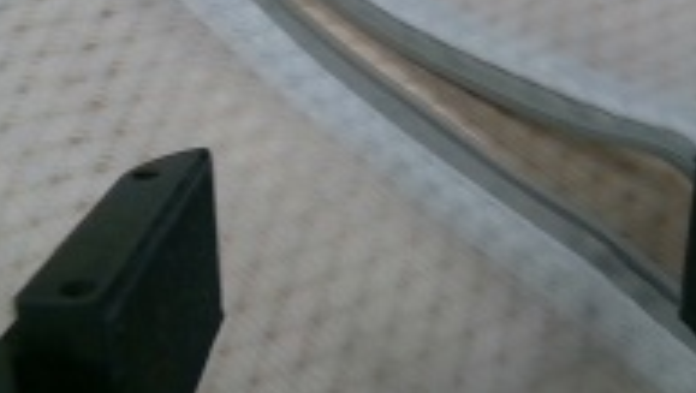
1. Work out how far the grey zipper at x=380, y=63 is from the camera's viewpoint. If something is missing from the image, reply "null".
147 millimetres.
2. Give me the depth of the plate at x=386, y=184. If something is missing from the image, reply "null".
null
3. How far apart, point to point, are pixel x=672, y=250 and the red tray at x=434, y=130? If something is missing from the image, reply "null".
null
